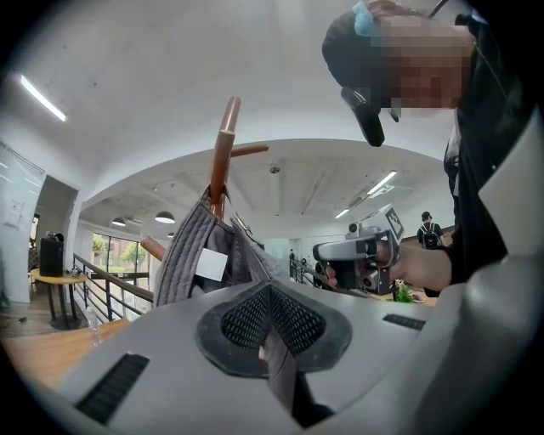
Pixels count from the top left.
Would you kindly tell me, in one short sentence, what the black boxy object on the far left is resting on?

It is resting on a small table with a wooden-coloured top.

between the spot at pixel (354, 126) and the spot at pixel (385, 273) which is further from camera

The spot at pixel (354, 126).

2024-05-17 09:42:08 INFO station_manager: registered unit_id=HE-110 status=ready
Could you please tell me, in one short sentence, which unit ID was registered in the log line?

The registered unit ID is HE-110.

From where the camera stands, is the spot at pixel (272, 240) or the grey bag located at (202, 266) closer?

The grey bag located at (202, 266).

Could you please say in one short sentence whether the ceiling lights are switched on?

Yes, some of the ceiling lights are on.

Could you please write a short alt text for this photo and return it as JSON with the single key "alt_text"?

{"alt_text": "Wide-angle view from a gripper of a grey quilted fabric item with wooden rods, with a person holding a device in a bright indoor space."}

